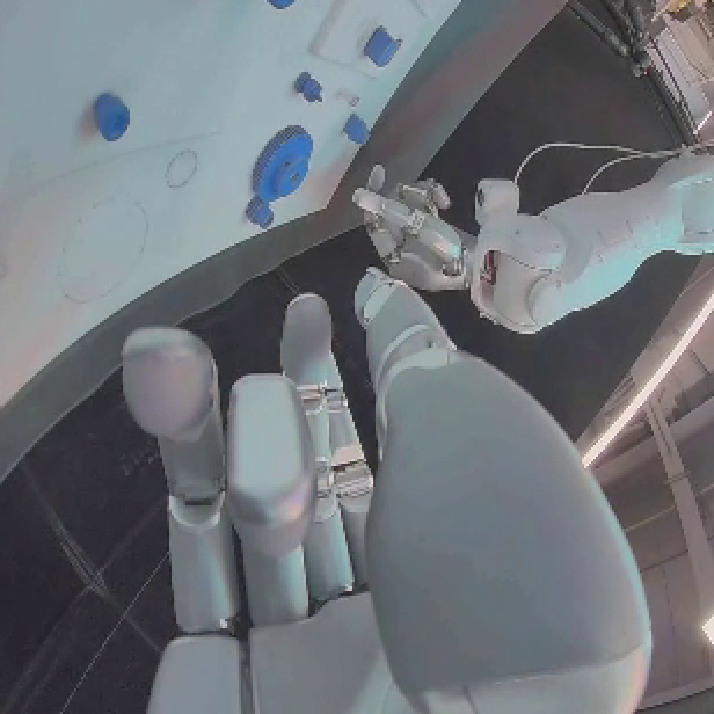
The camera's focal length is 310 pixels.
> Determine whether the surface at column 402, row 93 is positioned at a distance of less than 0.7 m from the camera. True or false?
True.
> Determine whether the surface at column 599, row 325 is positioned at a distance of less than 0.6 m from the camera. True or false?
False.
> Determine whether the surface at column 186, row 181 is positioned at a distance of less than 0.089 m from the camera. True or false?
False.
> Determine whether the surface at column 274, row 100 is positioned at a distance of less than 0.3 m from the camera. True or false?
True.
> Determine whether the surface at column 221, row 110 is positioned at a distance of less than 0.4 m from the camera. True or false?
True.
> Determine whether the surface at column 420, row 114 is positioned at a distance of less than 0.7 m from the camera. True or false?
True.
